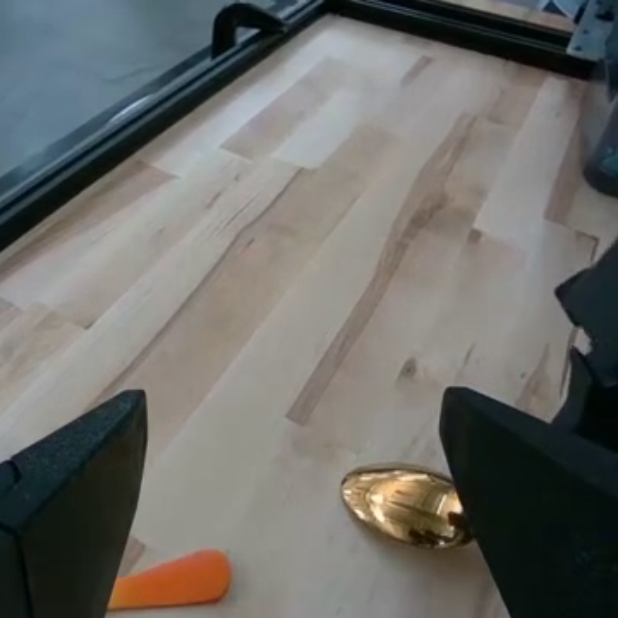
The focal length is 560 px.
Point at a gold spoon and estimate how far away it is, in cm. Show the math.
Pixel: (402, 500)
Endpoints: (397, 539), (421, 468)
Size in pixels = sqrt((421 - 397)^2 + (539 - 468)^2) = 75 px
True size: about 3.8 cm
Distance from the camera = focal length * true size / size in pixels = 560 * 3.8 / 75 = 28.4 cm
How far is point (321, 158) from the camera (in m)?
0.48
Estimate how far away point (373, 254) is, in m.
0.40
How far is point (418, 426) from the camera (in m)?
0.31
